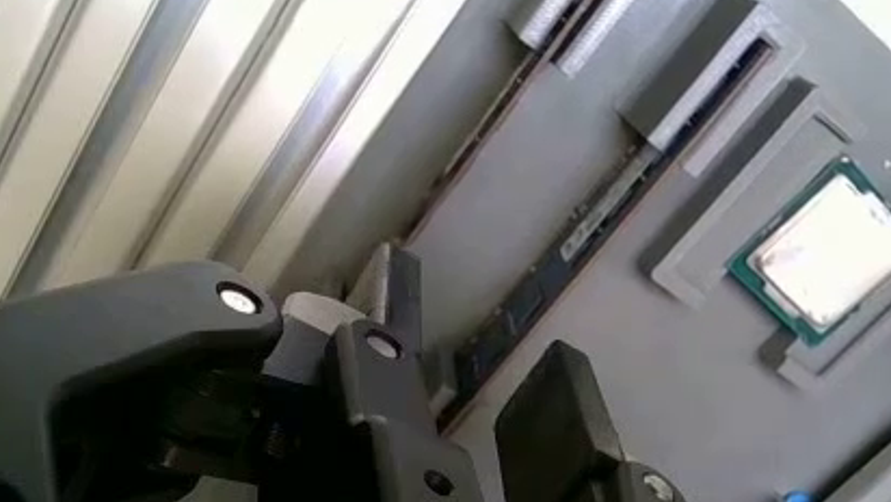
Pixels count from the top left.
Question: In the real world, how wide is the processor chip, in m? A rough figure will do. Just the number.
Answer: 0.04

Question: Camera distance of the processor chip, in m? A rough figure will do. Just the number.
Answer: 0.21

